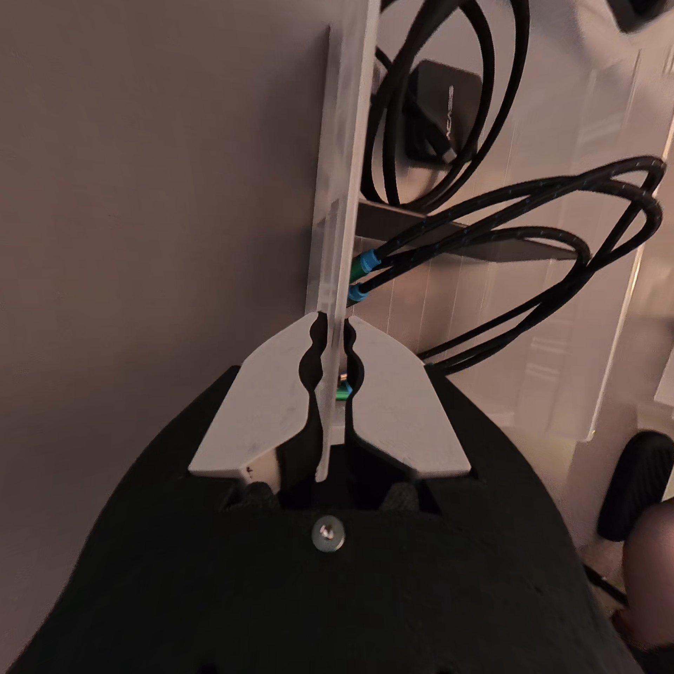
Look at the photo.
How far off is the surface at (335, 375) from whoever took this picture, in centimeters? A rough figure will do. 14
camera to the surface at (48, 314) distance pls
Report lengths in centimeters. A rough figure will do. 17
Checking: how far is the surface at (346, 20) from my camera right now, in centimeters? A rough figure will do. 13
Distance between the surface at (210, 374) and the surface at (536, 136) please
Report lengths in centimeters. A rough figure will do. 34
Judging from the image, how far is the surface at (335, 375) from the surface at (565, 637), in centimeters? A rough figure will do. 11
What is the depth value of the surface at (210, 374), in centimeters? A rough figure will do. 20
